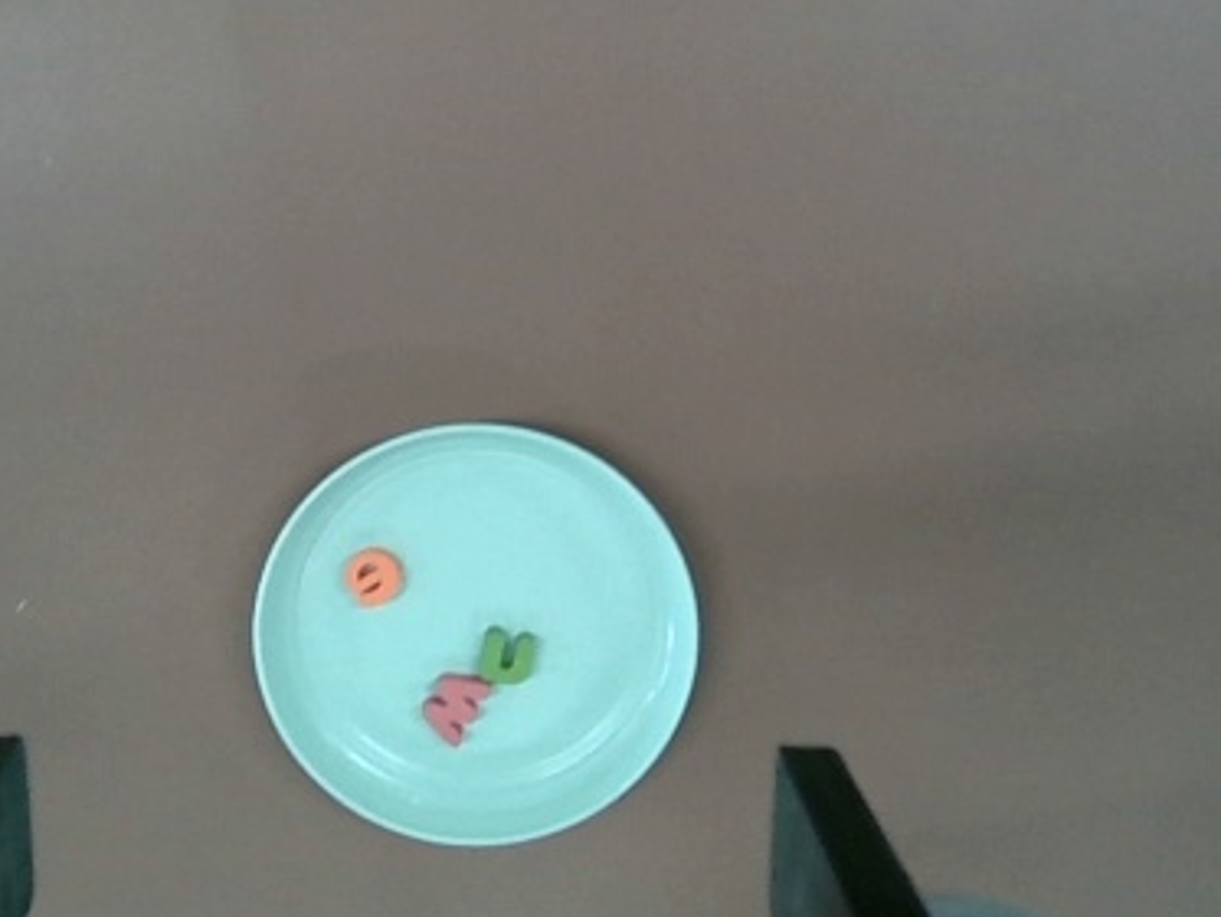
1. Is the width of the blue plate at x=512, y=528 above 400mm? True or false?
False.
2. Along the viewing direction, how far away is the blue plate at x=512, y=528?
About 576mm.
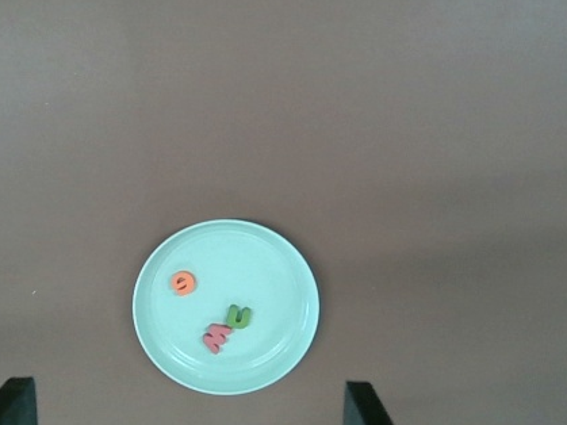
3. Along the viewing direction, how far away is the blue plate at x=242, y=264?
About 567mm.
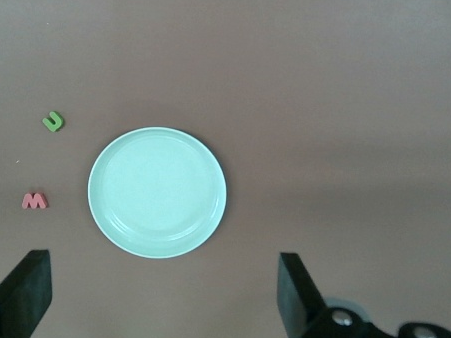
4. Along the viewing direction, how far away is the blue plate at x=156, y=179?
About 571mm.
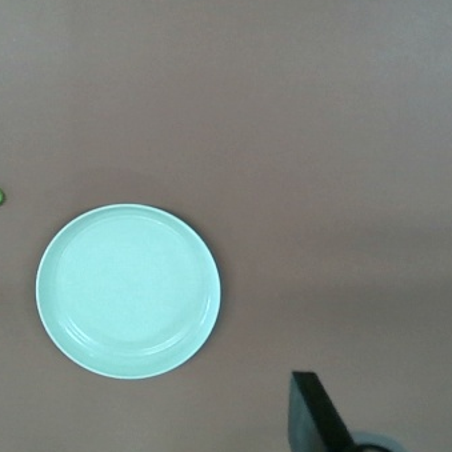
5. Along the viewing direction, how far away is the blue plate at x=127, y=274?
About 570mm.
